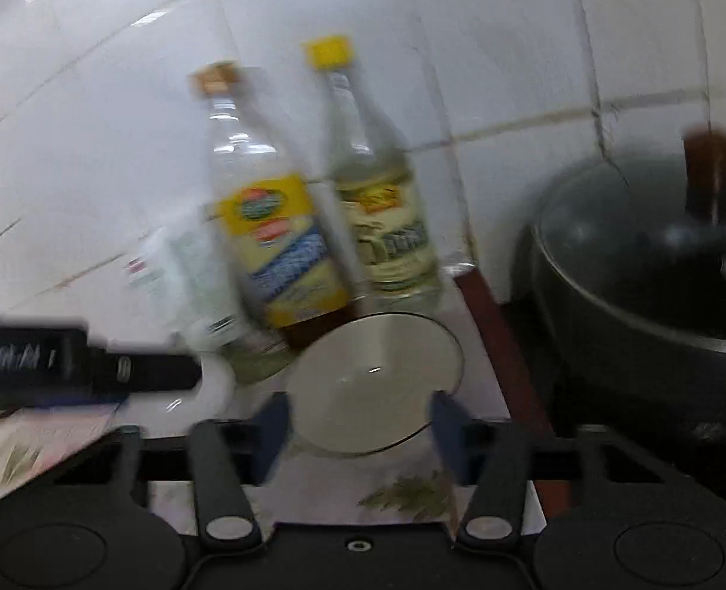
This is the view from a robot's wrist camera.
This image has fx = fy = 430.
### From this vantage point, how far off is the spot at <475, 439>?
About 9.2cm.

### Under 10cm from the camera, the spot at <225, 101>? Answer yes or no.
No.

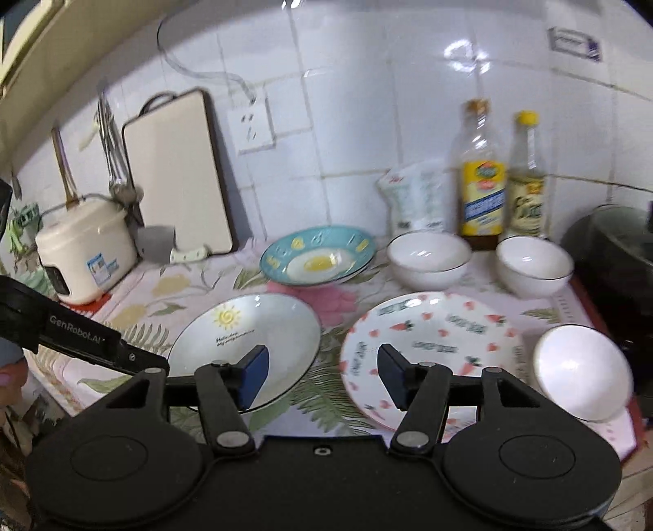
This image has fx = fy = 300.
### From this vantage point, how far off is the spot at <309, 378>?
About 33.1cm.

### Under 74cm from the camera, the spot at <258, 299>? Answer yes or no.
Yes.

